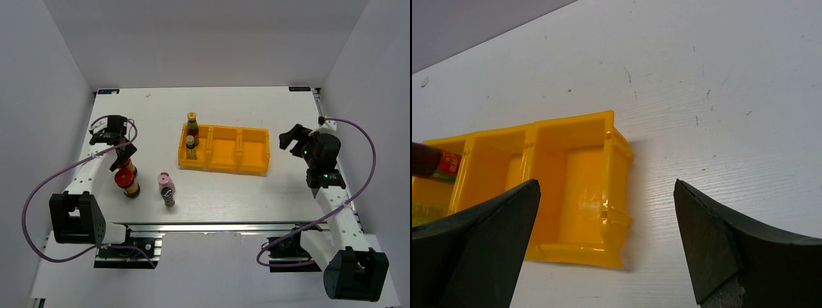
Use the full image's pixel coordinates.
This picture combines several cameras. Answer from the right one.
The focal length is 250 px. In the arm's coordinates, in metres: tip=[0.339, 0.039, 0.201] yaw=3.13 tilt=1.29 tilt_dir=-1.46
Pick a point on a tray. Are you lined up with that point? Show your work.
Tray: at (575, 186)
Spot straight below the gripper: (670, 223)
Error right in the image ≈ -0.136 m
Error up in the image ≈ 0.059 m
Image right, in the arm's axes = (cos(yaw), sin(yaw)) = (cos(3.13), sin(3.13)) = (-1.000, 0.012)
Image up, in the arm's axes = (-sin(yaw), cos(yaw)) = (-0.012, -1.000)
Move = error right × image right + error up × image up = -0.136 × (-1.000, 0.012) + 0.059 × (-0.012, -1.000) = (0.135, -0.061) m
Target = tip + move = (0.339, 0.039) + (0.135, -0.061) = (0.474, -0.022) m
Distance to move = √(0.135² + (-0.061)²) = 0.148 m
Lined up (within 0.02 m)? 0.148 ≥ 0.02, so no
